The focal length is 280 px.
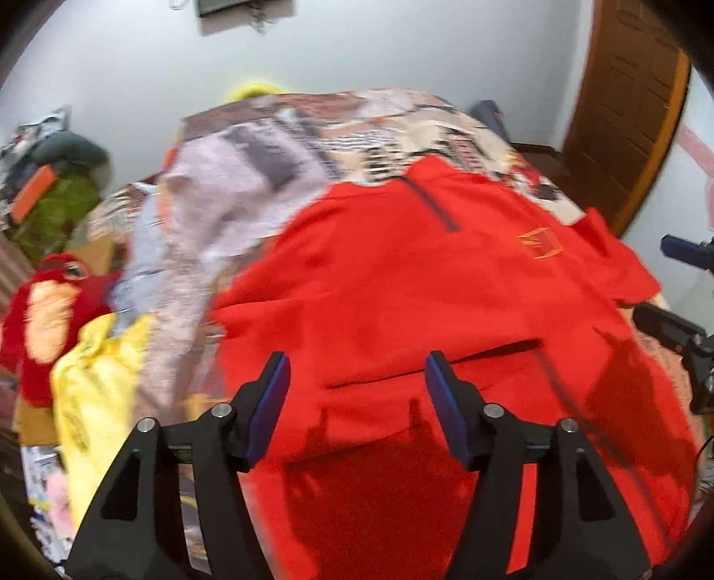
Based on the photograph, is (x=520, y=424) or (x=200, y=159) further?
(x=200, y=159)

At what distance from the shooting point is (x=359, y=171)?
427 mm

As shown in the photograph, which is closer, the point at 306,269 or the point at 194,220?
the point at 306,269

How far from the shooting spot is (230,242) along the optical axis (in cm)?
38.5

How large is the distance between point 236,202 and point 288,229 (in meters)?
0.121

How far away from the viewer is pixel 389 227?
30.6 centimetres

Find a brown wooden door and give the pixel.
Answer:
[625, 116]

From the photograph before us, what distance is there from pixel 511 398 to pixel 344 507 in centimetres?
15.6

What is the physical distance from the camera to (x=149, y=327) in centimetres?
28.5

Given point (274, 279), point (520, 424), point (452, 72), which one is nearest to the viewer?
point (520, 424)

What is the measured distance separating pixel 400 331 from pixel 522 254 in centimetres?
17.0

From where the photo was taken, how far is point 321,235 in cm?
32.1

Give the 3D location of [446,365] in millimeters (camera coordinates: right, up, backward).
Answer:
(36, -31, -102)

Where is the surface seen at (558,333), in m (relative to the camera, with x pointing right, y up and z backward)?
(0.196, -0.044, -0.210)

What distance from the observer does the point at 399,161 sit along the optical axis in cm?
42.3

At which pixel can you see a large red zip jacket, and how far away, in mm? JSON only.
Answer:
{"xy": [402, 286], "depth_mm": 259}

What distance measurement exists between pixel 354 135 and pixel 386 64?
0.926 m

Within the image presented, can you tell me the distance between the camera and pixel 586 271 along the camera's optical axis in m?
0.256

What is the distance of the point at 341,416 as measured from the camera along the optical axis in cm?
19.9
